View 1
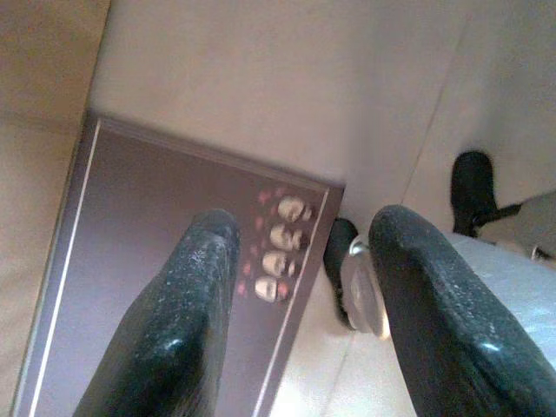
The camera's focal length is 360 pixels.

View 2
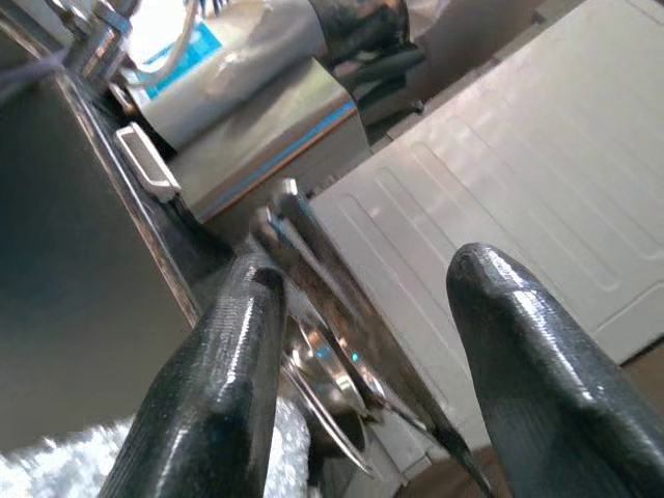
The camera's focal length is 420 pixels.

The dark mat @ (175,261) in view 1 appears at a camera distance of three inches.
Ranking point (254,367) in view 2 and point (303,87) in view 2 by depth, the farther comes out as point (303,87) in view 2.
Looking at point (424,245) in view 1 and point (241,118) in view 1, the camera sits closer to point (424,245) in view 1.
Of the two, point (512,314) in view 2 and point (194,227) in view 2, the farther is point (194,227) in view 2.
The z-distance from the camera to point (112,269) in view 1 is twenty-four inches.
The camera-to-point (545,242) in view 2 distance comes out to twenty-six inches.
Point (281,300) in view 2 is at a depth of three inches.
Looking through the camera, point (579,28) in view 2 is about twenty-nine inches away.
